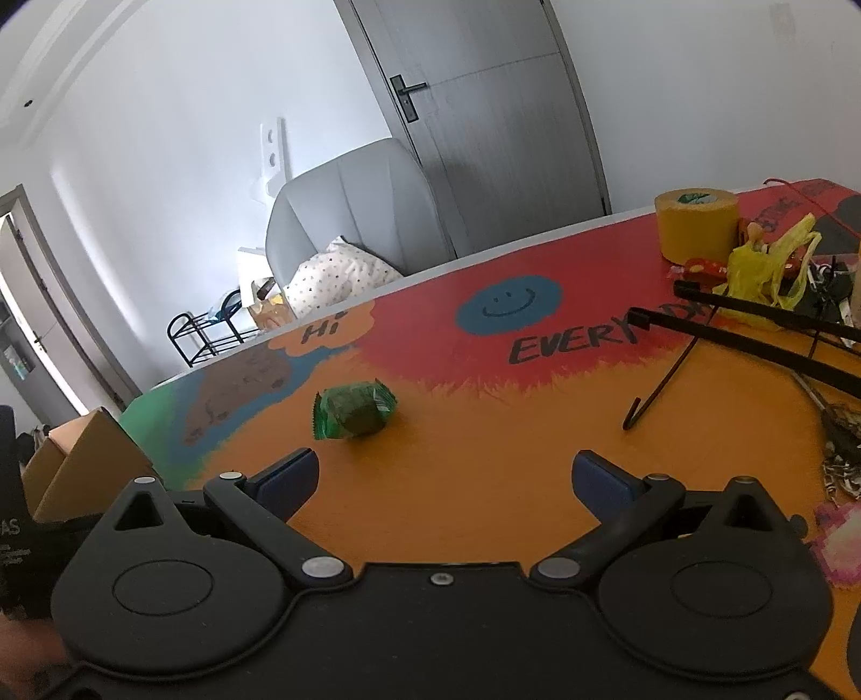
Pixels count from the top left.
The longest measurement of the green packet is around 57 millimeters.
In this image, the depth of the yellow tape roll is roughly 262 millimeters.
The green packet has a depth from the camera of 256 millimeters.
